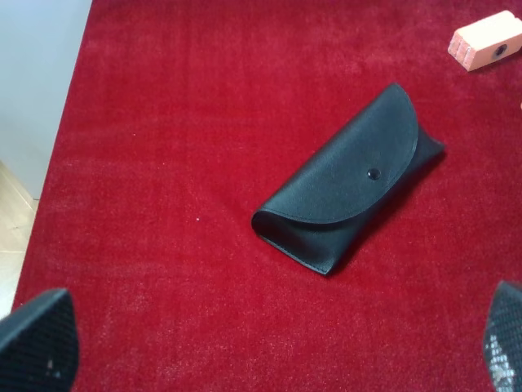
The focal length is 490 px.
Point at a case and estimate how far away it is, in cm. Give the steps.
Position in the image: (350, 183)
Opposite edges: (283, 251), (416, 118)
Size in pixels = sqrt((416 - 283)^2 + (251 - 118)^2) = 188 px
Real size: about 15.6 cm
Distance = focal length * real size / size in pixels = 490 * 15.6 / 188 = 40.7 cm
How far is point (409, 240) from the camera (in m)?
0.39
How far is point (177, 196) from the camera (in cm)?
41.6
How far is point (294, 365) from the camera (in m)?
0.34
